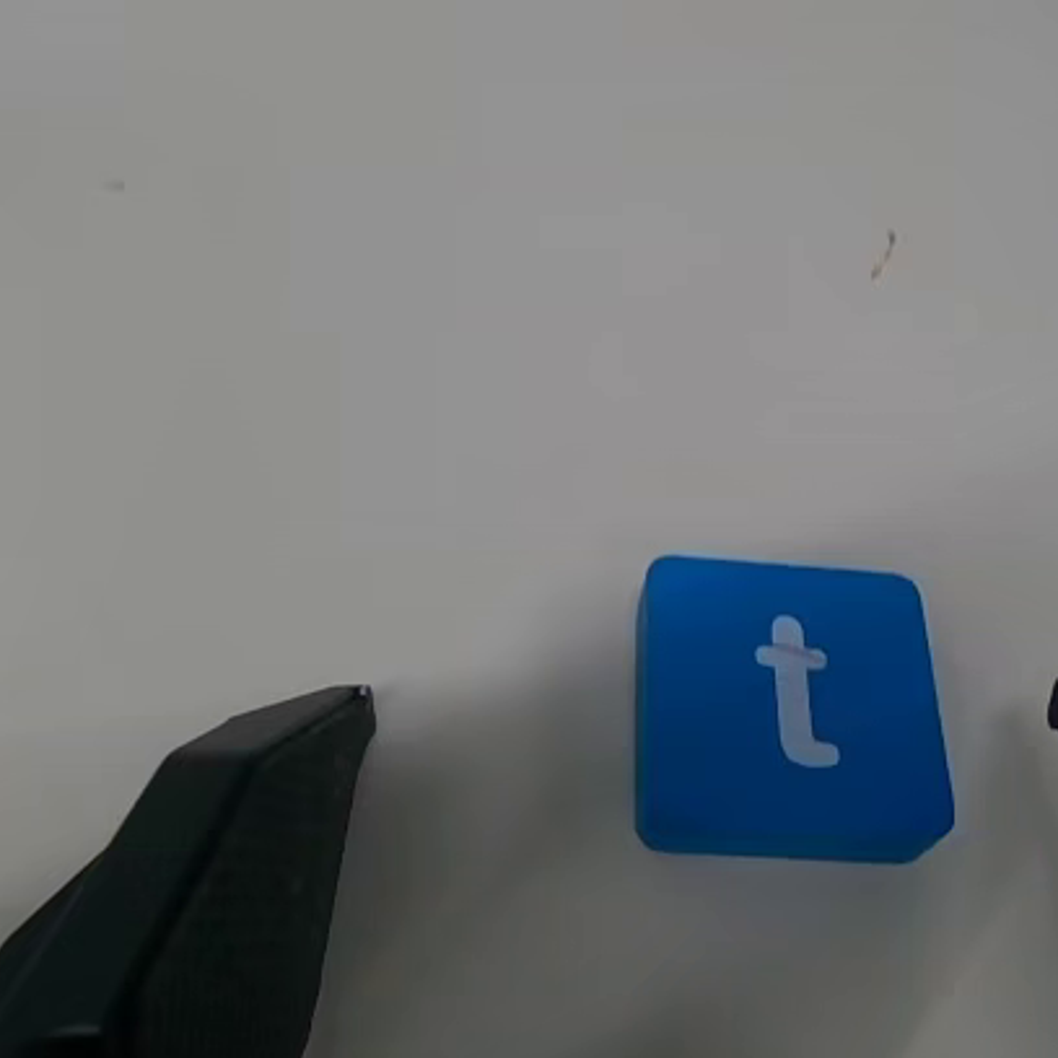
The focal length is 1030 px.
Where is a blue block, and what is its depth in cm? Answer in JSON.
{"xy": [787, 727], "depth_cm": 10.8}
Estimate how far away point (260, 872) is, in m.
0.07
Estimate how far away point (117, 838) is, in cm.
6.8
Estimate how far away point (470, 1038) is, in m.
0.10
